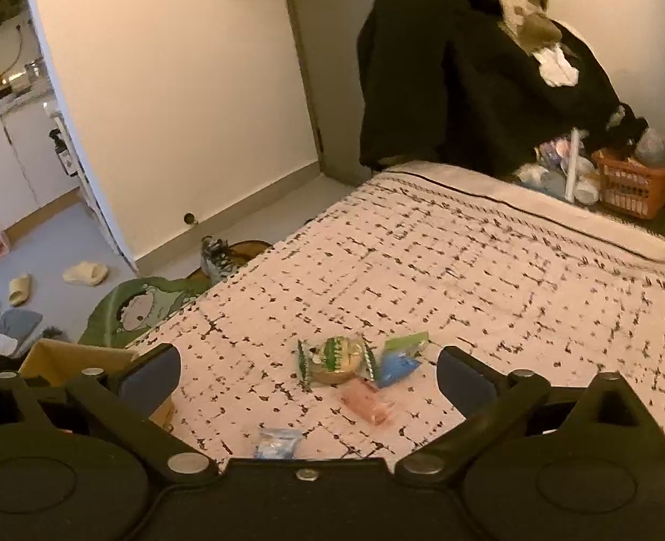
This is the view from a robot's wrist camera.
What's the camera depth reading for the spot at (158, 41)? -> 107.5 cm
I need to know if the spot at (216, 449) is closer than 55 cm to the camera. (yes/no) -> Yes
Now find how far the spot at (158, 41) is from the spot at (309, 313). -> 114.1 cm
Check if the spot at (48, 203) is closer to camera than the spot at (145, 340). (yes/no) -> No
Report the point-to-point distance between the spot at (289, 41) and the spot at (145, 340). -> 137.1 cm
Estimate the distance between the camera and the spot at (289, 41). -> 140.1 cm
